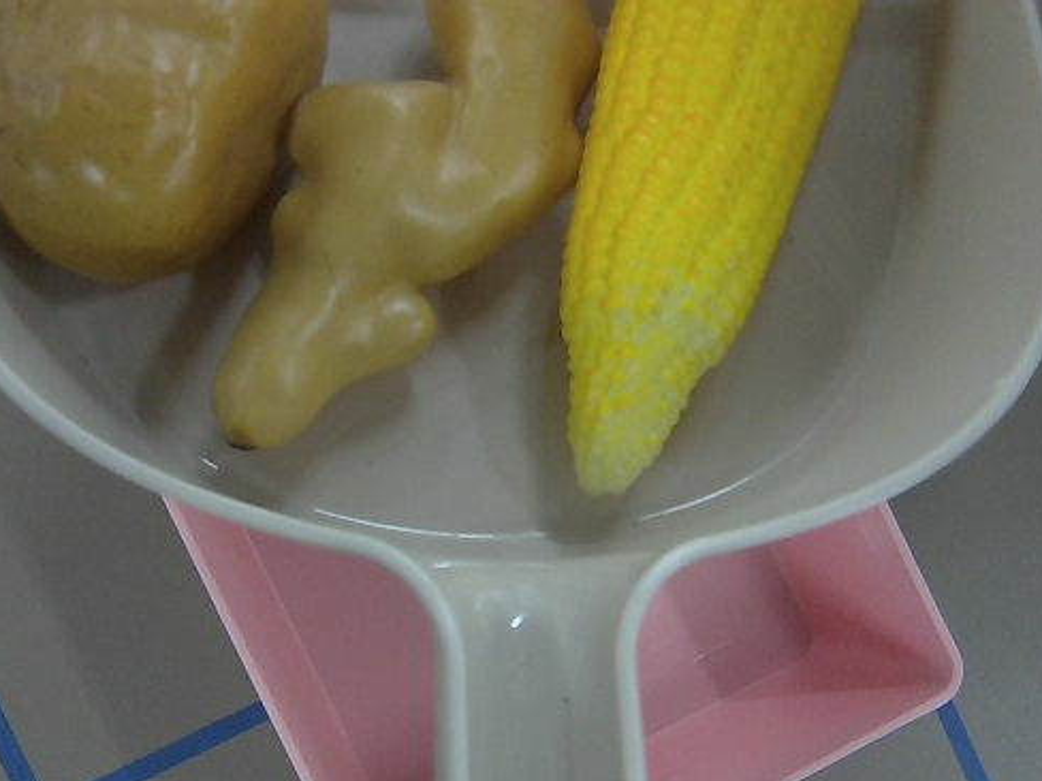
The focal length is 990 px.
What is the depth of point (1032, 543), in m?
0.50
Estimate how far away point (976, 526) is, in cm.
49.4
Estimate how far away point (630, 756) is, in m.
0.13
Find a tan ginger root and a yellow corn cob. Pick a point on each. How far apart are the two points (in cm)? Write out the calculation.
Tan ginger root: pixel (421, 171), depth ≈ 17.6 cm
Yellow corn cob: pixel (716, 86), depth ≈ 18.2 cm
Gap in the image plane ≈ 5.7 cm
Depth gap = 18.2 - 17.6 = 0.6 cm
Straight-line distance = sqrt(gap in the image plane^2 + depth gap^2) = sqrt(5.7^2 + 0.6^2) = 5.7 cm
